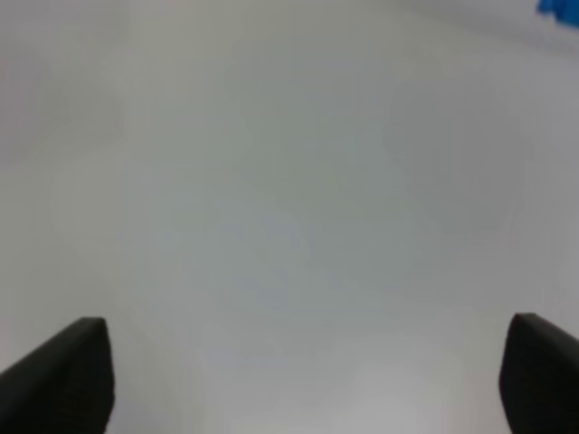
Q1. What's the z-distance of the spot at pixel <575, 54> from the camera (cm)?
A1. roughly 27.5 cm

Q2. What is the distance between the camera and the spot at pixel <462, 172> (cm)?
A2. roughly 27.1 cm

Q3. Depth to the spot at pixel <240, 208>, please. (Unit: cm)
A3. roughly 25.8 cm

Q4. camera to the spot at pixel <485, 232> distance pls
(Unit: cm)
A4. roughly 27.0 cm

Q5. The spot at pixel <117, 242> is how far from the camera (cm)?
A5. roughly 25.2 cm

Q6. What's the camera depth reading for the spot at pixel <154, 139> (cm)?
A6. roughly 25.8 cm

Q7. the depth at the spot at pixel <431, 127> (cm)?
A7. roughly 27.1 cm

